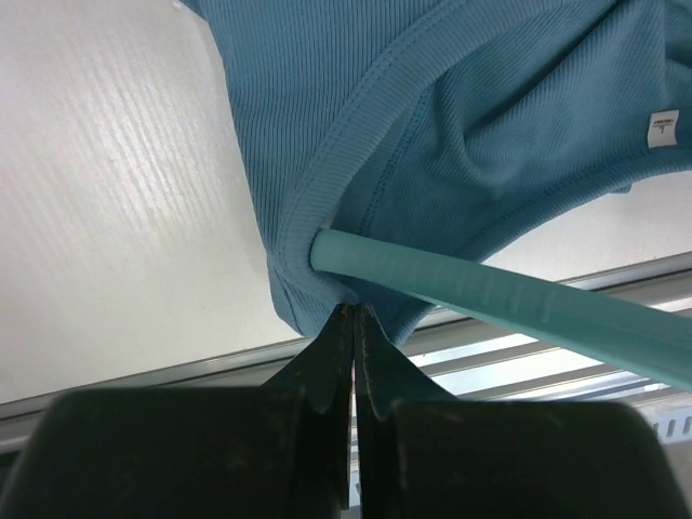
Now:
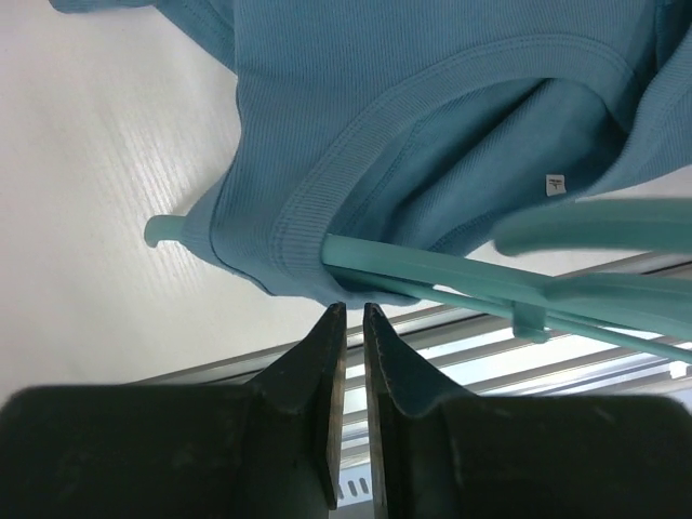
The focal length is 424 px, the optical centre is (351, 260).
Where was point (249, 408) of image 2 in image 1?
on the gripper
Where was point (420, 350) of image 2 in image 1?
[413, 356]
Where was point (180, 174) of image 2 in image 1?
[104, 140]
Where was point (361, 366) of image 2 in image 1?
hidden
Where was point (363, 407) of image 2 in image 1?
hidden
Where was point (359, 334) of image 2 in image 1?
hidden
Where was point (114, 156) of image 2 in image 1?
[9, 112]
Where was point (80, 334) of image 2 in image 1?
out of view
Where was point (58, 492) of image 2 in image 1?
on the gripper
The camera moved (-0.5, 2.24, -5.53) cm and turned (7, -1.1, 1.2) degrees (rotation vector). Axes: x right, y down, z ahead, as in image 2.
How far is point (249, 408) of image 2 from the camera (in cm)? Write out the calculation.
In image 1: it moves with the camera, so can't triangulate
Depth ≈ 3.8 cm
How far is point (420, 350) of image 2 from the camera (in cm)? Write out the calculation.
In image 1: (413, 356)
Lens distortion: small
Without the rotation = (413, 356) rotated by (-7, 1.1, -1.2) degrees = (426, 411)
Shift in y = 411 - 350 = 61 px
Pixels from centre = 411 - 260 = 151 px
Depth = (focal length * move down - pixels from centre * move ahead) / shift = (424 * 2.24 - 151 * (-5.53)) / 61 = (949.76 - (-835.03)) / 61 = 1784.79 / 61 = 29.3 cm
